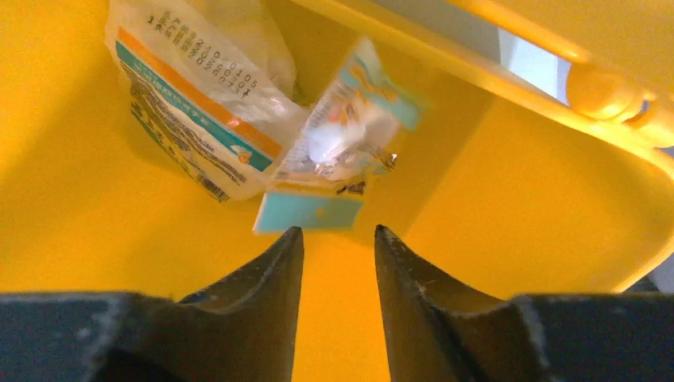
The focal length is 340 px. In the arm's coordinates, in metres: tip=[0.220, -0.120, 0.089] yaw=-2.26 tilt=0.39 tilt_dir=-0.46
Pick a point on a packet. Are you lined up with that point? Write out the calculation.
Packet: pixel (216, 113)
Where the gripper would land: (345, 193)
Gap right in the picture: about -0.055 m
Gap up in the picture: about 0.046 m
Picture right, in the arm's axes = (cos(yaw), sin(yaw)) = (cos(-2.26), sin(-2.26)) = (-0.636, -0.772)
Picture up, in the arm's axes = (-sin(yaw), cos(yaw)) = (0.772, -0.636)
Move = gap right * picture right + gap up * picture up = -0.055 * (-0.636, -0.772) + 0.046 * (0.772, -0.636) = (0.070, 0.013) m
New position = tip + move = (0.220, -0.120) + (0.070, 0.013) = (0.290, -0.107) m
Distance to move = sqrt(0.070^2 + 0.013^2) = 0.071 m
Lined up (within 0.02 m)? 0.071 >= 0.02, so no
